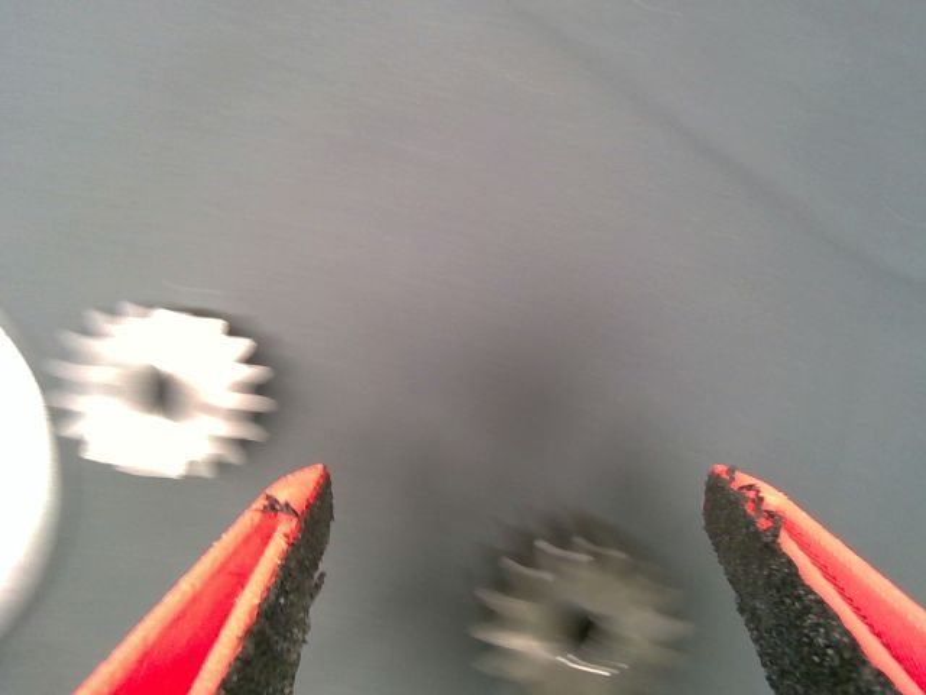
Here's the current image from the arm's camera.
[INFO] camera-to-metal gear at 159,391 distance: 147 mm.
